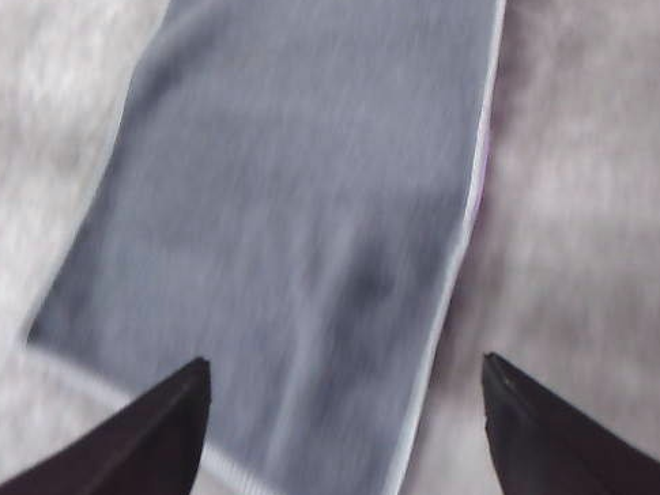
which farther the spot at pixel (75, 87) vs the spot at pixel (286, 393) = spot at pixel (75, 87)
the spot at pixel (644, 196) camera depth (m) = 0.19
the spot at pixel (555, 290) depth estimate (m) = 0.19
